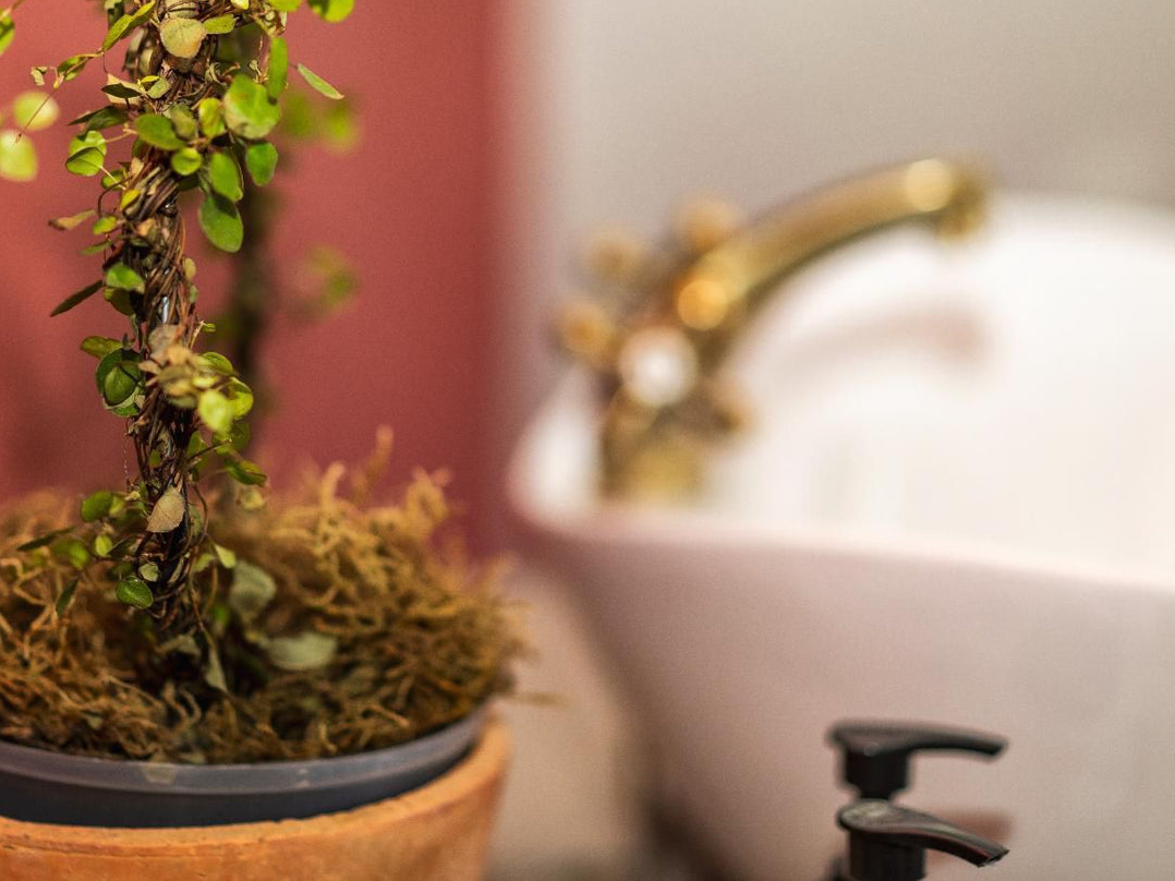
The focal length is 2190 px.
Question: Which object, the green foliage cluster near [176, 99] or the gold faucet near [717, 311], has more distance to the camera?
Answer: The gold faucet is deeper.

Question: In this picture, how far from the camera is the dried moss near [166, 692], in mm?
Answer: Roughly 481 millimeters from the viewpoint.

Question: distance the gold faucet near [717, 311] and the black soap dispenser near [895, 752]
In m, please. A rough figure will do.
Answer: Roughly 0.31 meters.

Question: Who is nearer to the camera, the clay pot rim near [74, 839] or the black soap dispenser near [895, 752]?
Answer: the clay pot rim

